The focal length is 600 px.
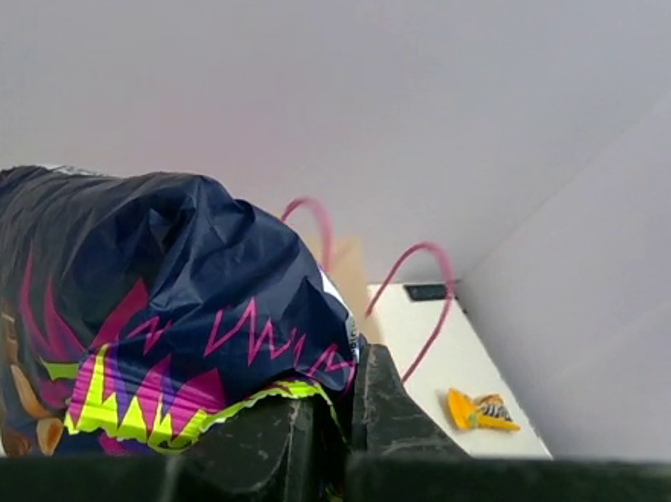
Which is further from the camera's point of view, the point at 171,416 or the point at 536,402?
the point at 536,402

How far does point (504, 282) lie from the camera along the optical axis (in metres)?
1.02

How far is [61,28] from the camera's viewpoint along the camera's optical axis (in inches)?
16.69

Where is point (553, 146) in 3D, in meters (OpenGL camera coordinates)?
(0.305, 0.146, -0.831)

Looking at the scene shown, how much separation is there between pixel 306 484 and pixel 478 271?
100.6cm

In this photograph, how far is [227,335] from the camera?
9.7 centimetres

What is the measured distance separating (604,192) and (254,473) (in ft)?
3.06

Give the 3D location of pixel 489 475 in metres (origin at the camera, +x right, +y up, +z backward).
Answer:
(0.009, -0.013, -0.032)

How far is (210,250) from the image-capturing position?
104 millimetres

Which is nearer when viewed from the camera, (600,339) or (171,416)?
(171,416)

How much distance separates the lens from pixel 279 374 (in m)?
0.10

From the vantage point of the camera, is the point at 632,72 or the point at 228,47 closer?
the point at 228,47

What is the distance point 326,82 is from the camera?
1.852 feet

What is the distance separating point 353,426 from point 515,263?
3.147ft

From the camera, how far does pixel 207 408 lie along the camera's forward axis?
9.9 centimetres

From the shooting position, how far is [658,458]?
82.4 centimetres

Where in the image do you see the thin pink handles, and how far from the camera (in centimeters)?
[419,244], 90.1 centimeters

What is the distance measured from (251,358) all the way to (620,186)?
901 millimetres
